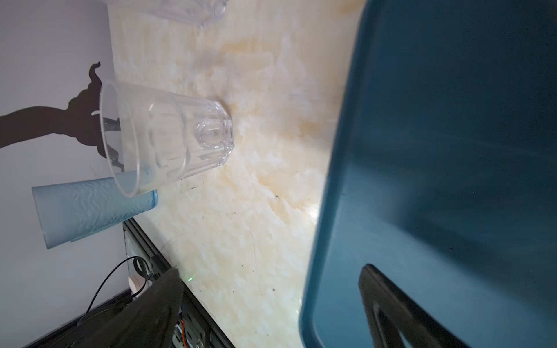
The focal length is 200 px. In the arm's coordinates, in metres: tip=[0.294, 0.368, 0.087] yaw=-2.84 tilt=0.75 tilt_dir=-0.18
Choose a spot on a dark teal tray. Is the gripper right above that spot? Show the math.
Dark teal tray: pixel (452, 150)
Spot straight below the gripper: (328, 232)
Error right in the image ≈ 0.062 m
Error up in the image ≈ 0.058 m
Image right, in the arm's axes = (cos(yaw), sin(yaw)) = (cos(-2.84), sin(-2.84)) = (-0.955, -0.297)
Image up, in the arm's axes = (-sin(yaw), cos(yaw)) = (0.297, -0.955)
Move = error right * image right + error up * image up = 0.062 * (-0.955, -0.297) + 0.058 * (0.297, -0.955) = (-0.042, -0.074) m
Goal = tip + move = (0.294, 0.368) + (-0.042, -0.074) = (0.252, 0.294) m
Distance to move = sqrt((-0.042)^2 + (-0.074)^2) = 0.085 m
Lined up (within 0.02 m)? 0.085 >= 0.02, so no
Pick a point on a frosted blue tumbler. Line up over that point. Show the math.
Frosted blue tumbler: pixel (90, 208)
Spot straight below the gripper: (328, 232)
Error right in the image ≈ -0.319 m
Error up in the image ≈ -0.033 m (measured in the arm's xy plane; from this camera angle, the point appears above the landing spot)
Image right, in the arm's axes = (cos(yaw), sin(yaw)) = (cos(-2.84), sin(-2.84)) = (-0.955, -0.297)
Image up, in the arm's axes = (-sin(yaw), cos(yaw)) = (0.297, -0.955)
Move = error right * image right + error up * image up = -0.319 * (-0.955, -0.297) + (-0.033) * (0.297, -0.955) = (0.295, 0.126) m
Goal = tip + move = (0.294, 0.368) + (0.295, 0.126) = (0.589, 0.494) m
Distance to move = sqrt(0.295^2 + 0.126^2) = 0.321 m
Lined up to begin with (within 0.02 m)? 0.321 >= 0.02, so no
